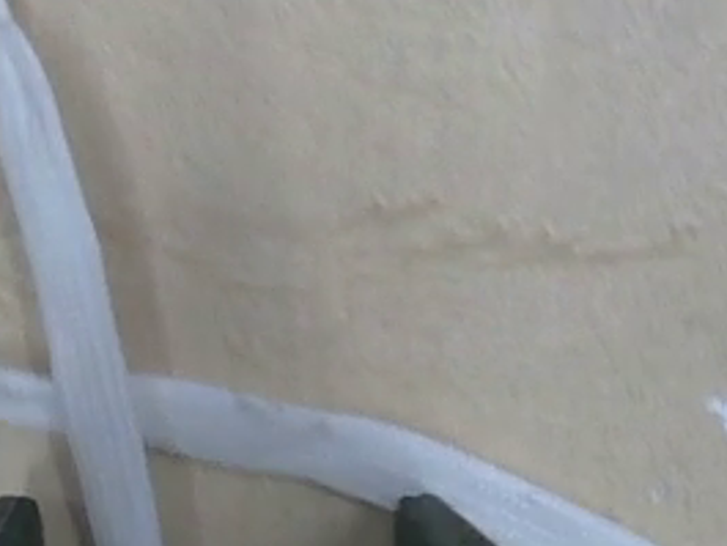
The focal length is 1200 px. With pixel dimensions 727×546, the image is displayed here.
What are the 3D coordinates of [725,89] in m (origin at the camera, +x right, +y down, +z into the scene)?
(0.044, -0.022, 0.155)

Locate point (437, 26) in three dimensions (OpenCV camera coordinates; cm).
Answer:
(0.8, -3.0, 15.1)

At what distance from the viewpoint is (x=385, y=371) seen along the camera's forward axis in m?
0.152

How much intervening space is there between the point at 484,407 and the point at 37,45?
0.072 metres

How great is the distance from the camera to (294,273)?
15.0 cm

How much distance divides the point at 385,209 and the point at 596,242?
0.027 m

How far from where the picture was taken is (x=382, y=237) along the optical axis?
0.151 meters

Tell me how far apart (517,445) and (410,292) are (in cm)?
2.4

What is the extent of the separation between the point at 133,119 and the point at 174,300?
23 mm

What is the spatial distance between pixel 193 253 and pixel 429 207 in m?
0.030

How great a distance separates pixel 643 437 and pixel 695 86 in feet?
0.144

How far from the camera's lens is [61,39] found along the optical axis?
0.481 ft

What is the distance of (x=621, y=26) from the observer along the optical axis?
0.154 meters

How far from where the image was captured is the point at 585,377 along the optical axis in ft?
0.506

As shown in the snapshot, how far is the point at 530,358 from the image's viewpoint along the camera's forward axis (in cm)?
15.3

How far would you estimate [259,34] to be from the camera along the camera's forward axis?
5.87 inches

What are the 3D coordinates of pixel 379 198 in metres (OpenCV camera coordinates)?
(0.002, -0.009, 0.151)

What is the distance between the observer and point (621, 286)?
0.506 ft
